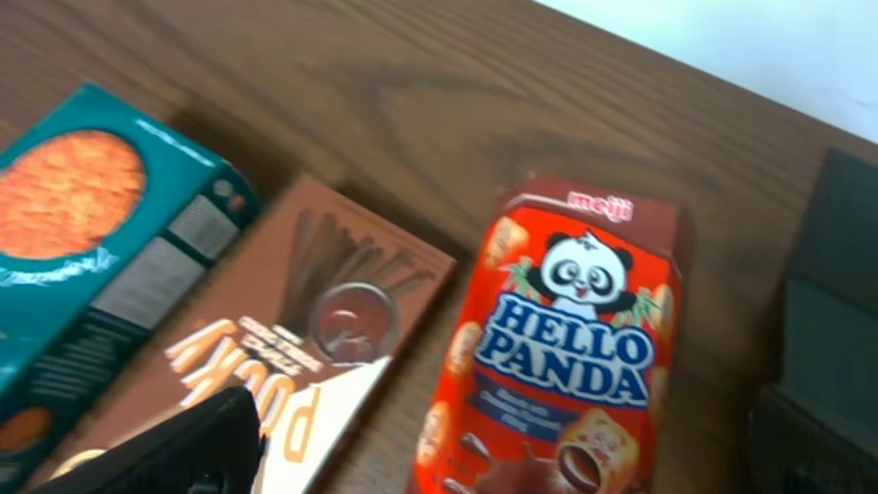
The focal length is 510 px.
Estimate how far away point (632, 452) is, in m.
0.159
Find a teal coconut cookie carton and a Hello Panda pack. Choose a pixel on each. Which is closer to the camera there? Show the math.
Teal coconut cookie carton: pixel (127, 206), depth ≈ 19.2 cm
Hello Panda pack: pixel (535, 452), depth ≈ 15.9 cm
Compare the depths: 15.9 < 19.2
Answer: Hello Panda pack
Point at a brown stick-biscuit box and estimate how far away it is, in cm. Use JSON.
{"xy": [293, 328], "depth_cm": 19.0}
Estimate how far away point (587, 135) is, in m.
0.257
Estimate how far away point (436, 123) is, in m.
0.260
